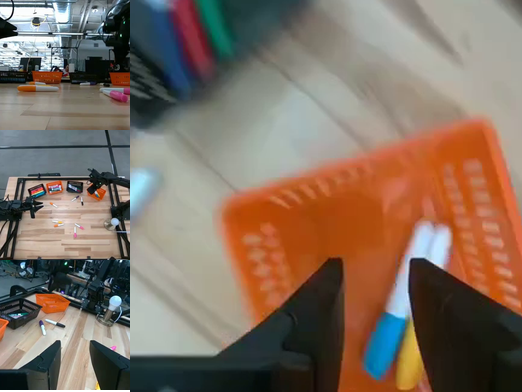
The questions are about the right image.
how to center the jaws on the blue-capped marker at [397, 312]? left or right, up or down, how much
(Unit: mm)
right by 20, then down by 70
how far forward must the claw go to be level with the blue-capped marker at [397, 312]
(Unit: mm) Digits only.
75
